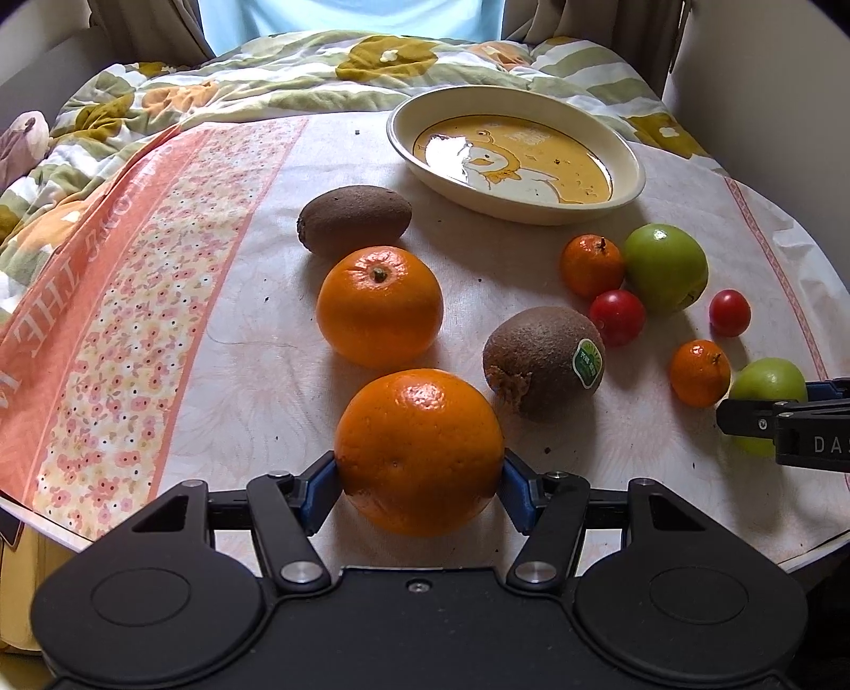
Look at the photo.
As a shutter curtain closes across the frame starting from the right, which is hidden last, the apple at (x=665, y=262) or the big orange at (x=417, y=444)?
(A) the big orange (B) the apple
A
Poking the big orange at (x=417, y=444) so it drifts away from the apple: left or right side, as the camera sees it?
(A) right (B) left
A
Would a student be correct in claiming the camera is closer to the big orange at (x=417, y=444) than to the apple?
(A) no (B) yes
B
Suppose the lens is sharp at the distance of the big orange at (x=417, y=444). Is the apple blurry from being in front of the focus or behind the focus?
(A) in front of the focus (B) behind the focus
B
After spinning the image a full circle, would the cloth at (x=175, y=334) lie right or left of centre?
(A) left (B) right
A
